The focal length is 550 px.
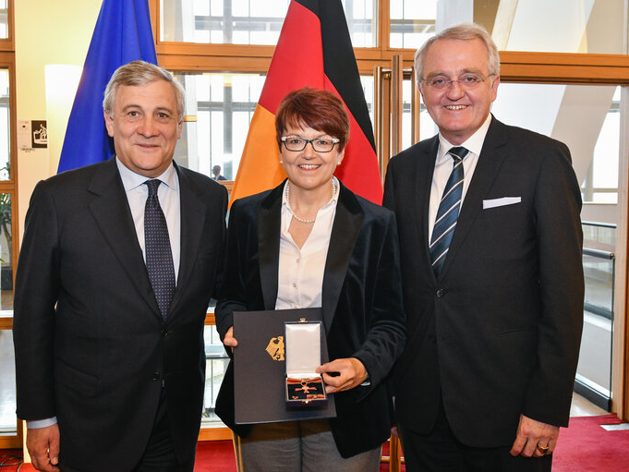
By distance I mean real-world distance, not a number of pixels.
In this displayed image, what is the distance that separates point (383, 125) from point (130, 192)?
2.28 m

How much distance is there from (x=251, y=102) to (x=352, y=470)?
2873mm

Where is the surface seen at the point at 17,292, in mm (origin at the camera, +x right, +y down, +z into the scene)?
(-946, 179, 1727)

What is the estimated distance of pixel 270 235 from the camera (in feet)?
5.97

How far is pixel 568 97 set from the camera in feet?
15.0

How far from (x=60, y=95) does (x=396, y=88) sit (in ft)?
6.62

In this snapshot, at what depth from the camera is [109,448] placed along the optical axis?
177 cm

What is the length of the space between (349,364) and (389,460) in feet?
7.26

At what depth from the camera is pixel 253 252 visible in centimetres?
184

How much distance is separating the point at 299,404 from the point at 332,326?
0.33 meters

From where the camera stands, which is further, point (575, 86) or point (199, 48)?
point (575, 86)

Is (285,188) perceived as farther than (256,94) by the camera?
No

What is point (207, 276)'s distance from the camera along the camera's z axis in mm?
1881

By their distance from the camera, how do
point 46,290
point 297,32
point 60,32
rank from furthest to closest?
1. point 60,32
2. point 297,32
3. point 46,290

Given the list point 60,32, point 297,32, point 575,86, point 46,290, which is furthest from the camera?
point 575,86

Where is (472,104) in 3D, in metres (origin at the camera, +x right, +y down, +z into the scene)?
(0.54, -0.45, 1.89)

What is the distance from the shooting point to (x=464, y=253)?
1.78 meters

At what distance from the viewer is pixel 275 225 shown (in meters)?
1.83

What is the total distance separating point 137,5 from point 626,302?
399 centimetres

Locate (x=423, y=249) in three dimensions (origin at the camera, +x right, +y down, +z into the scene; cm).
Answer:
(37, 5, 186)

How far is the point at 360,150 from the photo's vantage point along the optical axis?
2939mm

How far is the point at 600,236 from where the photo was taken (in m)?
4.67

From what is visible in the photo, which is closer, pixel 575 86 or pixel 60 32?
pixel 60 32
